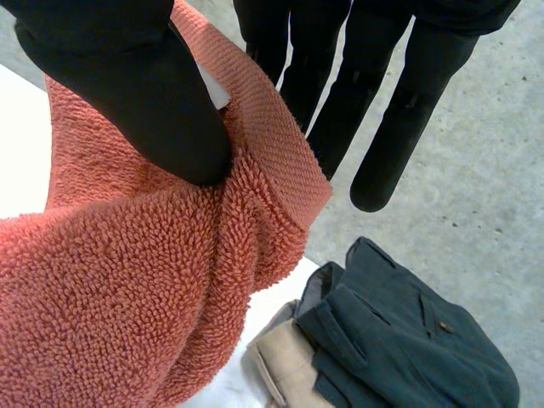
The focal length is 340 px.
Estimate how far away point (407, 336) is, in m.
0.260
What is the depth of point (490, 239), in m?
0.601
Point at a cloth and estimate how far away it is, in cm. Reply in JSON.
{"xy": [280, 350], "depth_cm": 28.3}
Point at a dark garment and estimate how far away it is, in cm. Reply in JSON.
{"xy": [409, 346], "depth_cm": 25.5}
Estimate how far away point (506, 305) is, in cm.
62.3
